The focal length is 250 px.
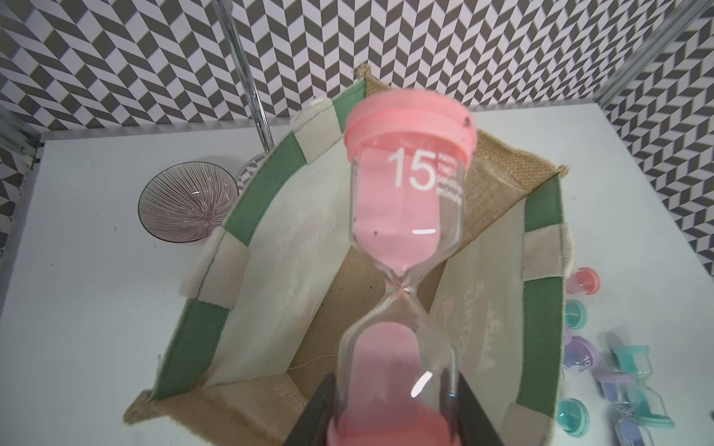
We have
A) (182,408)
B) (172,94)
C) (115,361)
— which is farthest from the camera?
(172,94)

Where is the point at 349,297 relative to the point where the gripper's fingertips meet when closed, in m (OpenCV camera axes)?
(-0.031, 0.037, 0.266)

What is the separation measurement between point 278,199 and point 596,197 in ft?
2.10

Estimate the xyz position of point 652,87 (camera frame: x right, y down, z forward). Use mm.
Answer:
(651, -319, 578)

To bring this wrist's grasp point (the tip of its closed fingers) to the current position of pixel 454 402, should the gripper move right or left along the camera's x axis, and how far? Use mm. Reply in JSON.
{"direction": "right", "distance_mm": 22}

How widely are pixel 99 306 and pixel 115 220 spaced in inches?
4.72

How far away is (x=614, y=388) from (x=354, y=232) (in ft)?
1.61

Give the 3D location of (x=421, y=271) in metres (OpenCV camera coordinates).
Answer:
(0.016, 0.012, 0.080)

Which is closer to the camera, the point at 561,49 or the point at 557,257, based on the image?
the point at 557,257

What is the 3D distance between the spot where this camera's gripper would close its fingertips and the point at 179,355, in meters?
0.11

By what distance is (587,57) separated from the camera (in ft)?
1.77

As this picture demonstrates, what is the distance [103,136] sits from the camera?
1.393 feet

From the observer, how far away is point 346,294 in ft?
1.19

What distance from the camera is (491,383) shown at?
0.608 feet

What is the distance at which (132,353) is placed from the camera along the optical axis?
0.31 metres

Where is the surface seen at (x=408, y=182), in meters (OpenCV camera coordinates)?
(0.012, -0.014, 0.076)

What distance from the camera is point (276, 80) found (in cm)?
44.2

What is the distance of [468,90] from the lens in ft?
1.78

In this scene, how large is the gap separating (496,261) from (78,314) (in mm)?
508

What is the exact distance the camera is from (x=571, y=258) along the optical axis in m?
0.17

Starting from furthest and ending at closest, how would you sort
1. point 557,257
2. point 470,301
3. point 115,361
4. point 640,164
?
1. point 640,164
2. point 115,361
3. point 470,301
4. point 557,257

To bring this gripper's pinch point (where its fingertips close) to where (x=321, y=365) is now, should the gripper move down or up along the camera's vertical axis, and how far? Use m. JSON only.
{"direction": "down", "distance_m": 0.112}

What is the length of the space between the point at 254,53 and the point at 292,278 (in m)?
0.36

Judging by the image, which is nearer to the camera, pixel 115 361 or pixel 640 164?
pixel 115 361

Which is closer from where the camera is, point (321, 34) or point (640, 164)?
point (321, 34)

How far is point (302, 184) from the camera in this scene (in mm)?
209

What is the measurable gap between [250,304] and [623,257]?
64.1cm
